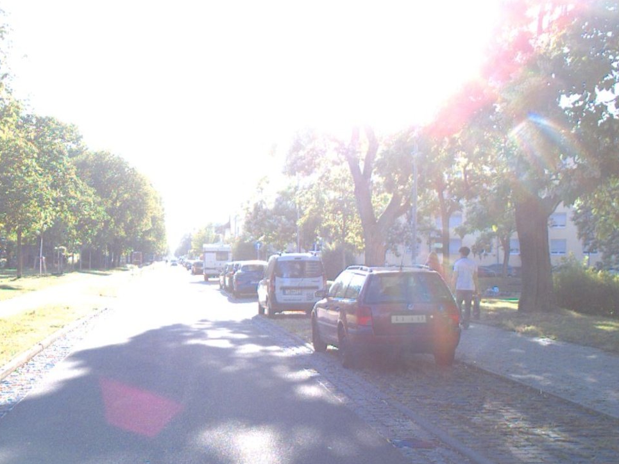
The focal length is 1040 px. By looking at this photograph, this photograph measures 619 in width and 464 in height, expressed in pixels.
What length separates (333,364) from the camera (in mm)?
16503

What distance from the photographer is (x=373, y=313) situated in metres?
15.3

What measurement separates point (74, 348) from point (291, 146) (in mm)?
26771

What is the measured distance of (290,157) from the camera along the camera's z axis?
45.9 meters

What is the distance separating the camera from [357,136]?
4574cm

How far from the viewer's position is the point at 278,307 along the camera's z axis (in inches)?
1136

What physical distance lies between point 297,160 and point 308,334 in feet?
74.0

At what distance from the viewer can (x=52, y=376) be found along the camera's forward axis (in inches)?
547

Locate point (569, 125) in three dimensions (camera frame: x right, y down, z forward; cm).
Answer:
(471, -184, 1954)

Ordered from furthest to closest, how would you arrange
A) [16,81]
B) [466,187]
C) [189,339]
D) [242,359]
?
1. [466,187]
2. [16,81]
3. [189,339]
4. [242,359]

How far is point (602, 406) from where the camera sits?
11530 mm

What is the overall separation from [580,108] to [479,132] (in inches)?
477

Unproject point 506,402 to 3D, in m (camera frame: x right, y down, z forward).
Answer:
(2.23, 1.86, 12.05)

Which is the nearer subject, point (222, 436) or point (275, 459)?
point (275, 459)

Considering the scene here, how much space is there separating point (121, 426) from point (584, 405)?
5244 mm

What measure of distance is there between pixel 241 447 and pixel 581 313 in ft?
59.2

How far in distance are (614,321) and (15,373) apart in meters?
13.5

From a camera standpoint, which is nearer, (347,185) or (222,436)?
(222,436)

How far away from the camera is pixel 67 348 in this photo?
18287 mm

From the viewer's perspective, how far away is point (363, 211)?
46470 millimetres

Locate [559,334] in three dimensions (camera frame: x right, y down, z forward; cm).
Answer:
(475, 188, 2036)

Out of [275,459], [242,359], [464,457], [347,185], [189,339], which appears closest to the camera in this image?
[275,459]
